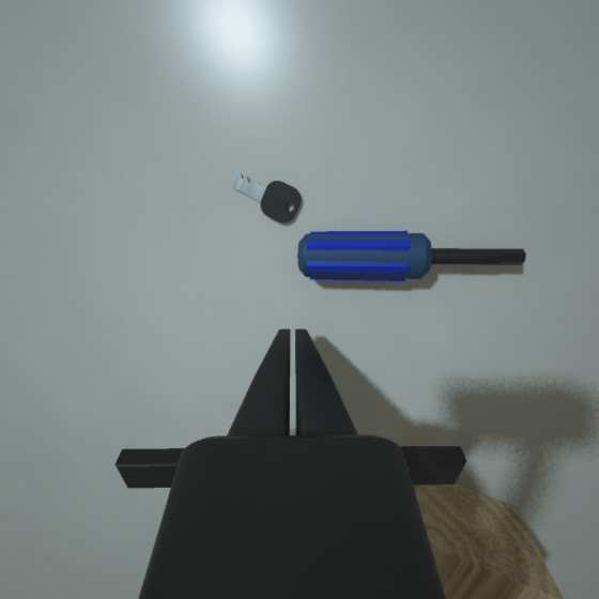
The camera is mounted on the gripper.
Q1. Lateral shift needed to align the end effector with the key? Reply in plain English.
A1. My estimate is 10 millimetres left.

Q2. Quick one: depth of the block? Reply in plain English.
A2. Roughly 159 millimetres.

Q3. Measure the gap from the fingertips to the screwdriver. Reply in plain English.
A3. 59 millimetres in a straight line.

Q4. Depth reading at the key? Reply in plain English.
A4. 168 millimetres or so.

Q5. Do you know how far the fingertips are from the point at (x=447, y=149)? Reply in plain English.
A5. The point at (x=447, y=149) is 111 millimetres away.

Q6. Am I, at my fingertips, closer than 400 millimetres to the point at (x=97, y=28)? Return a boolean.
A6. True

